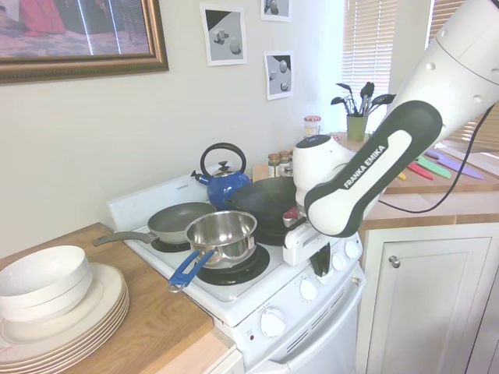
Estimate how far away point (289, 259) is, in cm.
64.4
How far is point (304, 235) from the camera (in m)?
0.630
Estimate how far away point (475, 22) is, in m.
0.326
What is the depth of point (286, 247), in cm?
64.0
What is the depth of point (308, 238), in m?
0.646
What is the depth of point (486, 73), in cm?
33.6
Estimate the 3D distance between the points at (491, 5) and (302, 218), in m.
0.435
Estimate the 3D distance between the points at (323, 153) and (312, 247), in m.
0.217
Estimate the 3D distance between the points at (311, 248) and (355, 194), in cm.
24.3
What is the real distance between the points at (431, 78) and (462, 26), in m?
0.058
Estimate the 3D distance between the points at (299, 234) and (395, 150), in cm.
28.2
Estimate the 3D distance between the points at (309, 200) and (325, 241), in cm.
21.8
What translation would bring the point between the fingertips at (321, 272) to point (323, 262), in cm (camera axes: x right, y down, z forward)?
-0.1, -3.2, -2.9
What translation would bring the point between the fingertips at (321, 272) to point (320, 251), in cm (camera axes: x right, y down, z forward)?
-1.4, -6.2, -5.1
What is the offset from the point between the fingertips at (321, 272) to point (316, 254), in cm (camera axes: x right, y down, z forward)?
-2.6, -5.7, -5.8
